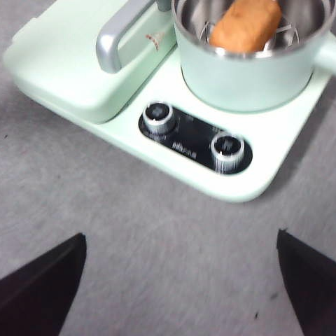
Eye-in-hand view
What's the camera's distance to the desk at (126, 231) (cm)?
36.4 cm

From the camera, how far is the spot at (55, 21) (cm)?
40.5 cm

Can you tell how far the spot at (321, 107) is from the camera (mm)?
398 mm

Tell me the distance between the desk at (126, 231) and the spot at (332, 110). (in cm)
29.6 cm

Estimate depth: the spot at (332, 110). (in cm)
39.4 cm

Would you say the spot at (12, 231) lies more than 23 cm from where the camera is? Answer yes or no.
yes

